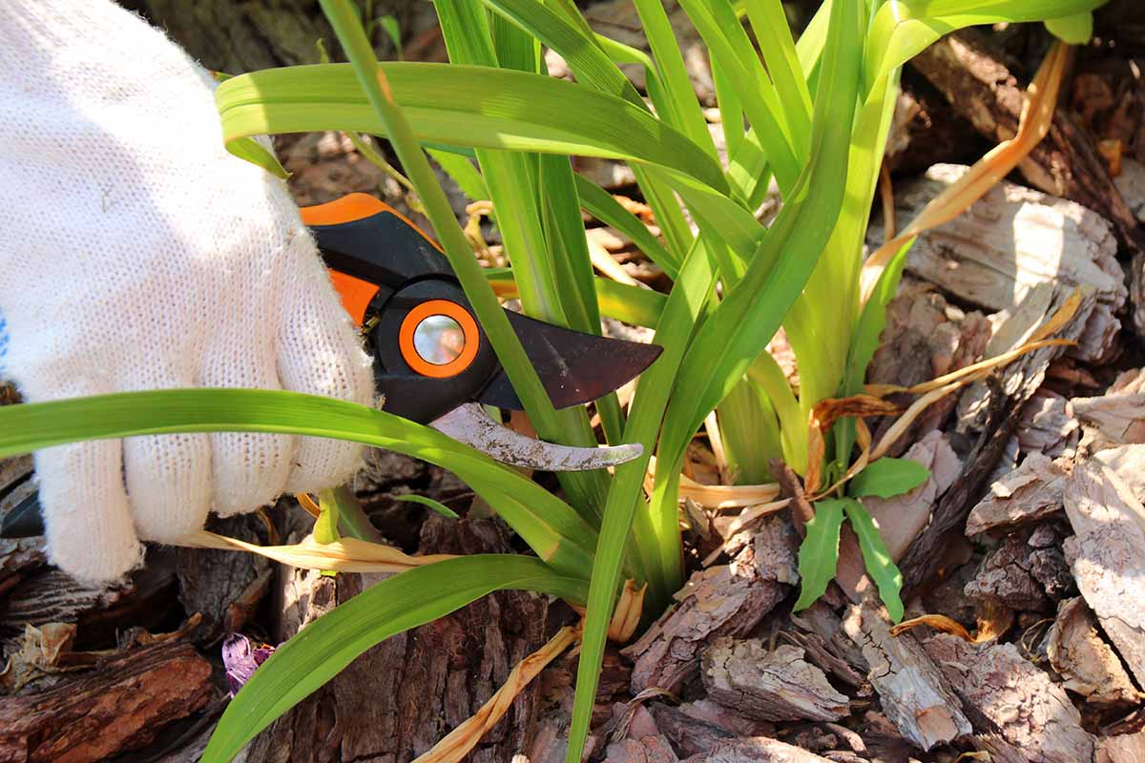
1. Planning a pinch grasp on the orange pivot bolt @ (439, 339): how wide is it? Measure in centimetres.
2.2 cm
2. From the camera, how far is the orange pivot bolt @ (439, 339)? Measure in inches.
14.2 in
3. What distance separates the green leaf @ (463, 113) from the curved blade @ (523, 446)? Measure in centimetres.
9.8 cm
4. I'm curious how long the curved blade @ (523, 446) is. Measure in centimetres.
6.0 cm
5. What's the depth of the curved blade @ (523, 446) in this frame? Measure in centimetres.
36.6 cm
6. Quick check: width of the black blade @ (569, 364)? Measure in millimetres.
22 mm
